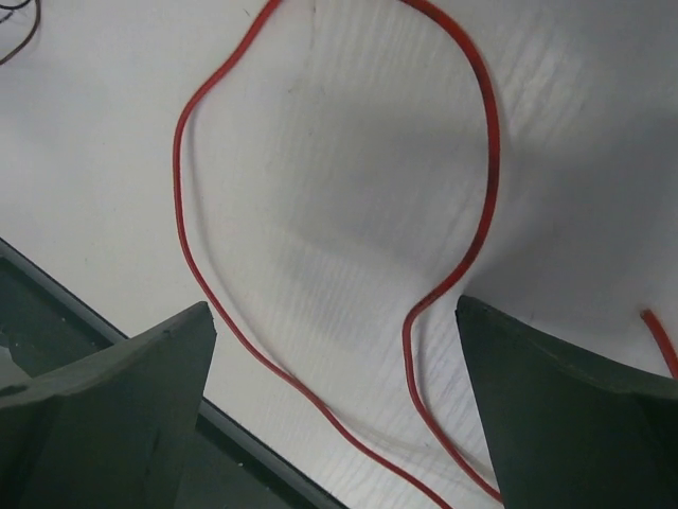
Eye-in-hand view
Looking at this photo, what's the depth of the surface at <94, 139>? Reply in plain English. 23.6 cm, roughly.
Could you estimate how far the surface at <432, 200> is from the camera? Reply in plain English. I'd estimate 15.7 cm.
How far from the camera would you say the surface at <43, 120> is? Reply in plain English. It's roughly 25.1 cm from the lens.
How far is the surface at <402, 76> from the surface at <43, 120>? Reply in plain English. approx 23.0 cm
